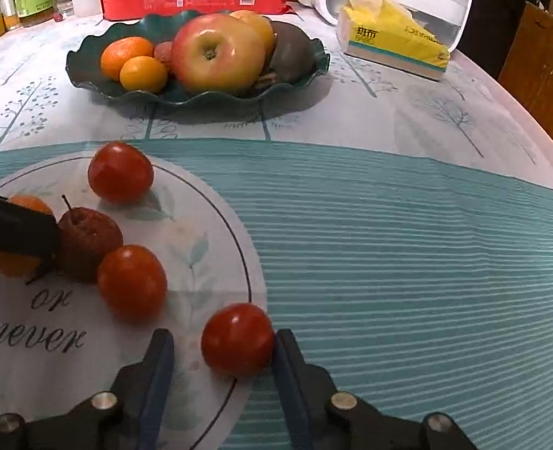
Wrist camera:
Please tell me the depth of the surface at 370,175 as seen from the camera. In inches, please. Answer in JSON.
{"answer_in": 8.4}

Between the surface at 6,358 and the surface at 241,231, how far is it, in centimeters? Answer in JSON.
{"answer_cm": 13.0}

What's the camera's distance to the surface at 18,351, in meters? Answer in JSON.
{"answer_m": 0.103}

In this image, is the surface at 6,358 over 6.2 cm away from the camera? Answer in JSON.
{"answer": true}

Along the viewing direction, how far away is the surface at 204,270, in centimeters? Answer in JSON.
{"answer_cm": 14.7}

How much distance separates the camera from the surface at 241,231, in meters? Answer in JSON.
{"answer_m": 0.165}

